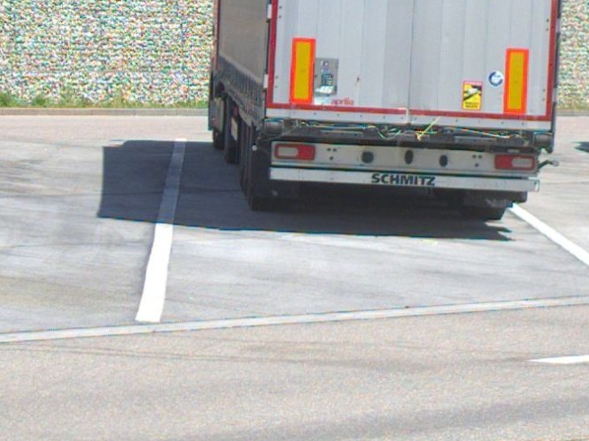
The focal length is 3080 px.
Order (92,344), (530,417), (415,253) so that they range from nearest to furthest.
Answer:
1. (530,417)
2. (92,344)
3. (415,253)

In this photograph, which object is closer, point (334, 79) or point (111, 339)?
point (111, 339)

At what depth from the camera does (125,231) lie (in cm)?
2607

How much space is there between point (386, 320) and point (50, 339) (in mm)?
2718

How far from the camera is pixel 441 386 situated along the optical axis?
15.1 meters

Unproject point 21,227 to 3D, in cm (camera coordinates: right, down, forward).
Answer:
(-230, 6, 2588)

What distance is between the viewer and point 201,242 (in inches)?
995

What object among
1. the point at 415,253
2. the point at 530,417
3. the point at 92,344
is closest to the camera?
the point at 530,417

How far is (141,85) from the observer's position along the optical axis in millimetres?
54322

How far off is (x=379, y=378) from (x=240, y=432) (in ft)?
8.77

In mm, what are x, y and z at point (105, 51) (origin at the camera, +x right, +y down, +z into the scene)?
(-3322, -2947, 54032)

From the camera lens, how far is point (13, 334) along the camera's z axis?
18223 mm

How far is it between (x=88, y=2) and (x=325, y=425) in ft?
135

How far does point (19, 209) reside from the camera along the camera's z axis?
27881 millimetres

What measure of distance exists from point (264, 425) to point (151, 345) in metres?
4.55

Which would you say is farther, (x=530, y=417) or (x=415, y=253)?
(x=415, y=253)

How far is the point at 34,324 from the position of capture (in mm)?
18615

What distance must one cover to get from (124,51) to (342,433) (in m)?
41.9

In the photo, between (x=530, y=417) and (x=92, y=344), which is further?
(x=92, y=344)

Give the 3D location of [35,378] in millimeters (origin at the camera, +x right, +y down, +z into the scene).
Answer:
(-1286, 783, 15305)

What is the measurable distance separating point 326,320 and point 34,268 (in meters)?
3.55

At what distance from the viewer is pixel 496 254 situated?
25.6 m

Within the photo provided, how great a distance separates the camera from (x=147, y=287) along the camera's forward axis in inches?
835
